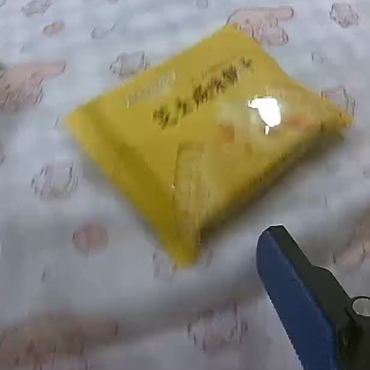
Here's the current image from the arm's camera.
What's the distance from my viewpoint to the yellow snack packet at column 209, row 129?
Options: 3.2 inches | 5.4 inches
5.4 inches
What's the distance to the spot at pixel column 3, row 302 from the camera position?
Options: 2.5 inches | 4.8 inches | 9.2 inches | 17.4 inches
4.8 inches
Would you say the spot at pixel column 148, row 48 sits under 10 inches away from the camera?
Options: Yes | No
Yes
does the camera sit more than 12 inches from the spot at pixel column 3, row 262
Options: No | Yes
No
